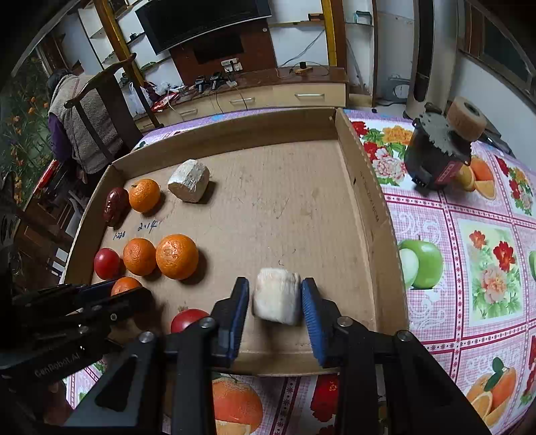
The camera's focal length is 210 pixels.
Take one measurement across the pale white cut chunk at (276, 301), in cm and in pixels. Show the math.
Physical span ≈ 3.0 cm
Edges: (272, 321), (283, 268)
Span in pixels = √((283 - 272)² + (321 - 268)²) = 54 px
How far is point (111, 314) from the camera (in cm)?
9.3
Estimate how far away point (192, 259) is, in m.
0.136
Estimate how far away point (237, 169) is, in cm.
19.3
